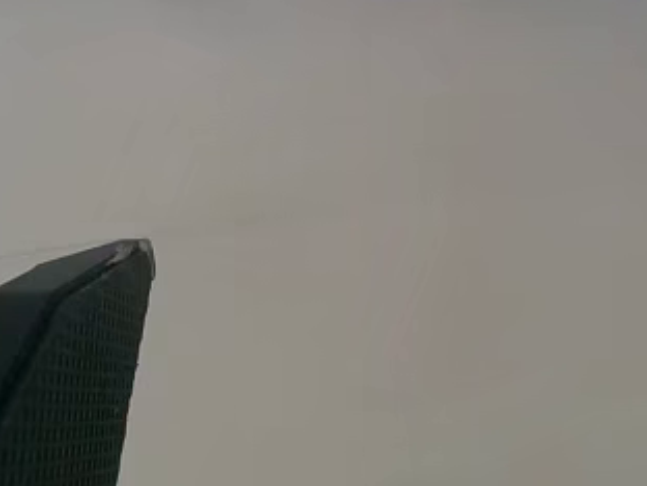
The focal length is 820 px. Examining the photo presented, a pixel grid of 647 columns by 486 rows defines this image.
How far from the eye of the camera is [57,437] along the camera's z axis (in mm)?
75

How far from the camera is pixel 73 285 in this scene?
0.271 ft

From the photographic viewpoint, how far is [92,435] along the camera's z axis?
3.34 inches

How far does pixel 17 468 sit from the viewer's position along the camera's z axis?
68 mm
